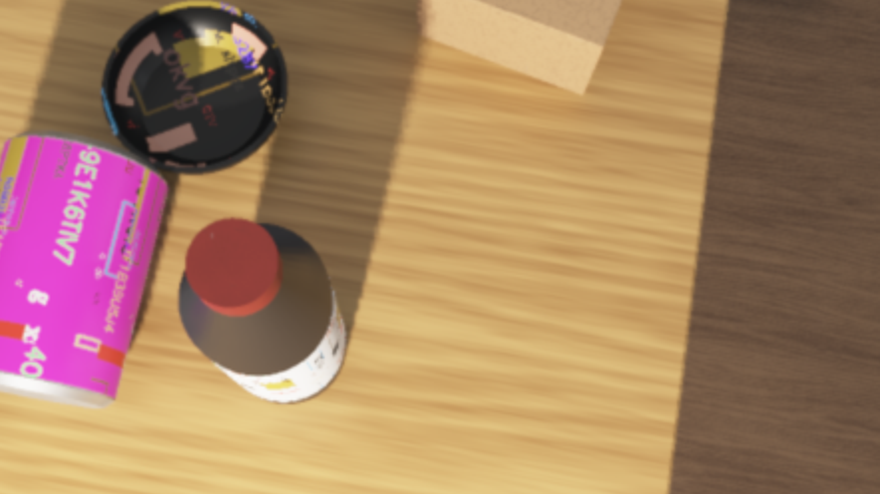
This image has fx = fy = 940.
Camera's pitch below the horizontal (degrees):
74
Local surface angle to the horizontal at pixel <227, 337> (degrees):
64
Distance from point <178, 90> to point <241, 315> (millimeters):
204
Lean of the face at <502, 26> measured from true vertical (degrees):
0
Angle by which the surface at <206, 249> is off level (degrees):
0
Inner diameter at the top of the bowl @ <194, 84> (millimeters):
85
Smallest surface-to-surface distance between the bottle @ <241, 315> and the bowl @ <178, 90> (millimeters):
59
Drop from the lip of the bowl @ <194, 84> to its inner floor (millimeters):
20
